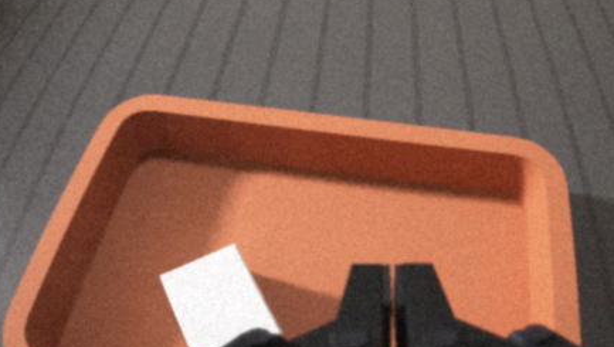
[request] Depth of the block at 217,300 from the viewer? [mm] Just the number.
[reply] 149
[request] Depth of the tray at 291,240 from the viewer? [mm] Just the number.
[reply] 180
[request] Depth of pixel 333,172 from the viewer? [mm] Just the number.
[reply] 196
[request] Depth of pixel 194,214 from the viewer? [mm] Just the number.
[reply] 188
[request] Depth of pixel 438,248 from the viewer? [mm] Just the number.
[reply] 175
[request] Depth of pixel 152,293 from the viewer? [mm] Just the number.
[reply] 170
